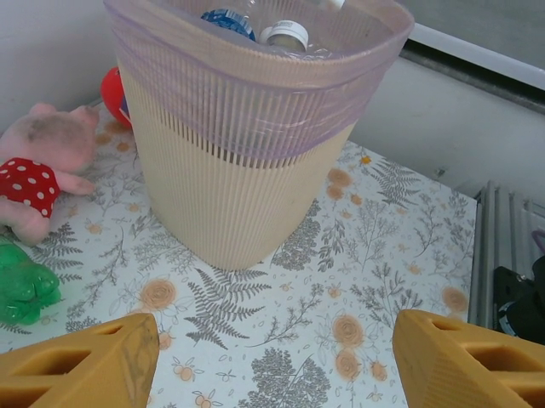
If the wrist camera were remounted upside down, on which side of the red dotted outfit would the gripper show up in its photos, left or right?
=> Left.
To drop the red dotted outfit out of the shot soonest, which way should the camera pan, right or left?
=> Right.
